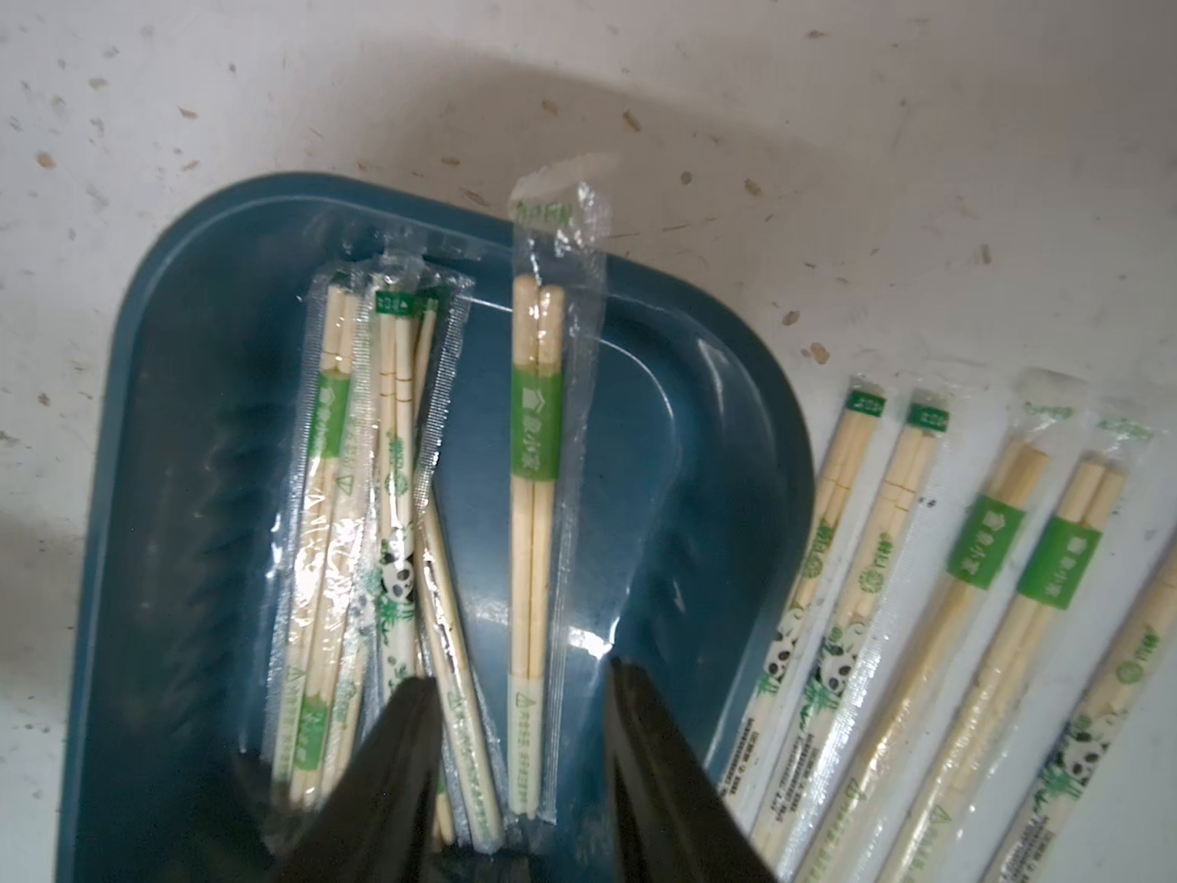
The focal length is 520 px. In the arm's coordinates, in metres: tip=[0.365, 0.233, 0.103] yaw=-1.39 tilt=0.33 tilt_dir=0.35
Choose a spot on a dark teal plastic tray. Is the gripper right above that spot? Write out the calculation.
Dark teal plastic tray: at (698, 475)
Where the gripper would land: (529, 555)
Gap right in the image ≈ 0.053 m
Gap up in the image ≈ 0.023 m
Image right, in the arm's axes = (cos(yaw), sin(yaw)) = (cos(-1.39), sin(-1.39)) = (0.180, -0.984)
Image up, in the arm's axes = (-sin(yaw), cos(yaw)) = (0.984, 0.180)
Move = gap right × image right + gap up × image up = 0.053 × (0.180, -0.984) + 0.023 × (0.984, 0.180) = (0.032, -0.048) m
New position = tip + move = (0.365, 0.233) + (0.032, -0.048) = (0.397, 0.185) m
Length of the move = √(0.032² + (-0.048)²) = 0.058 m
Lined up (within 0.02 m)? 0.058 ≥ 0.02, so no
